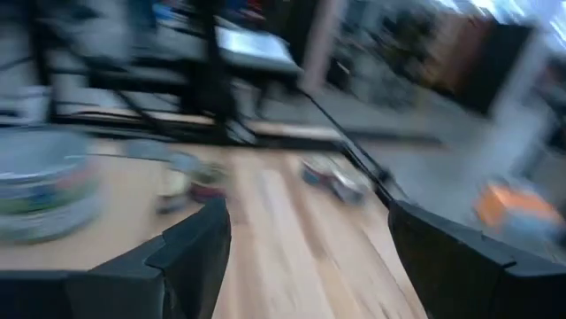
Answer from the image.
For alignment with the silvery lid located at (42, 151), is a left correction of the hand required? Return a boolean.
Answer:
True
What's the camera depth reading for the silvery lid located at (42, 151)? No need to be exact.
Answer:
23 centimeters.
